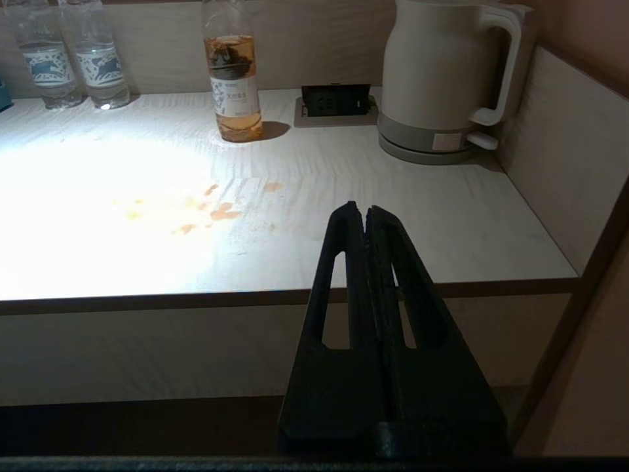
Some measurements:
how much further back is the point at x=199, y=136 compared to the point at x=596, y=241
Measure in inches.
11.2 inches
how much further back is the point at x=171, y=69 compared to the point at x=215, y=68
Measure in inches.
8.1 inches
how much further back is the point at x=292, y=149 compared to the point at x=530, y=179
Measure in inches.
5.5 inches
Calculate the distance from the point at x=292, y=149 to the point at x=215, y=68. Measure in inches.
5.6 inches
How far into the scene is the point at x=525, y=379, counting from the camera (inches)?
18.6 inches
